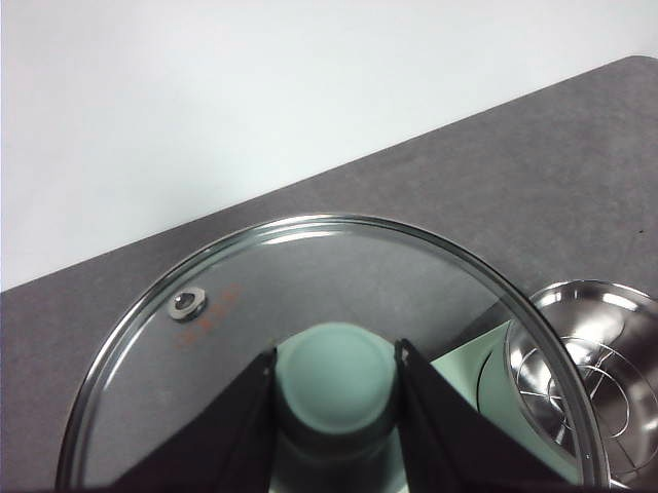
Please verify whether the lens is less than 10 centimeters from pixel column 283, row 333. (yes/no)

No

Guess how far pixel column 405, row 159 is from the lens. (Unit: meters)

Roughly 0.671 meters

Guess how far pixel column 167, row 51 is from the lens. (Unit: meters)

Roughly 0.426 meters

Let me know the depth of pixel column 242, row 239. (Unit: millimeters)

Roughly 176 millimeters

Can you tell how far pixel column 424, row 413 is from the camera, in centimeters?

Roughly 8.8 centimeters

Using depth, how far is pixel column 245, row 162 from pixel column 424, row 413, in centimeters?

Roughly 51.6 centimeters

